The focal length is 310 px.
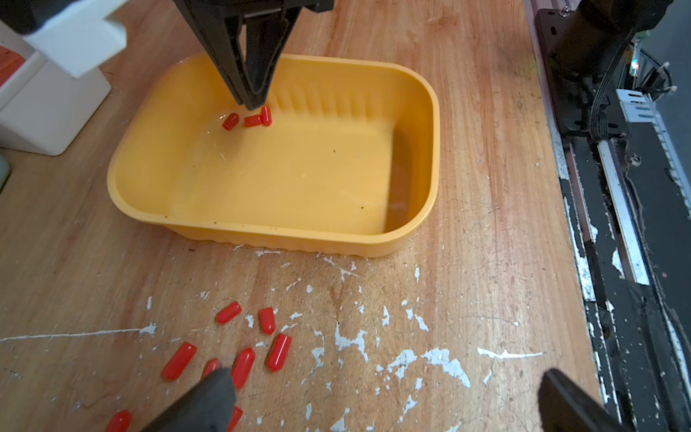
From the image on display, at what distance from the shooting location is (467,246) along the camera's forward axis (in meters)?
0.264

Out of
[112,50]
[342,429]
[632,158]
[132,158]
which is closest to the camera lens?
[112,50]

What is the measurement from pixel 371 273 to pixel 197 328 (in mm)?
141

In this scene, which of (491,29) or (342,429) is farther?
(491,29)

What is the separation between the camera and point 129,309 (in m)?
0.272

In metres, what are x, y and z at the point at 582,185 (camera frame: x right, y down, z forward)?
(0.237, -0.028, 0.281)

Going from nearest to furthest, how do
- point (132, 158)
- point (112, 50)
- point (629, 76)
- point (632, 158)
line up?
point (112, 50)
point (132, 158)
point (632, 158)
point (629, 76)

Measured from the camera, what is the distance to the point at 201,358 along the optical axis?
25.0 cm

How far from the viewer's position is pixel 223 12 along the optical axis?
0.163m

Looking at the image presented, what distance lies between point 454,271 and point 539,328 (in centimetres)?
7.6

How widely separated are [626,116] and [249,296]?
1.391 ft

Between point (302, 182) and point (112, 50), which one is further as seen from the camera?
point (302, 182)

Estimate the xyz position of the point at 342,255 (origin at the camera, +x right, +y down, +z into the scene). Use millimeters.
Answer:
(-1, 31, 271)

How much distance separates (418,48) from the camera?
378mm

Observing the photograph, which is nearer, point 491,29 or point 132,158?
point 132,158

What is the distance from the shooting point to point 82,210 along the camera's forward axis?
31.5 centimetres

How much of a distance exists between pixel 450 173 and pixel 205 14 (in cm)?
22.6

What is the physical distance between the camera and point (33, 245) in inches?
11.97

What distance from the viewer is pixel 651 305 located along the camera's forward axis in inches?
8.98

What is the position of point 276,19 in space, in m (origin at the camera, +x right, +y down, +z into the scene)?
(-0.041, -0.115, 0.196)

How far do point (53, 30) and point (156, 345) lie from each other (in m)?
0.207

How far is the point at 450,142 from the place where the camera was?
1.026 feet

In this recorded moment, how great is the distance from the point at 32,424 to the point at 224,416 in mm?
241
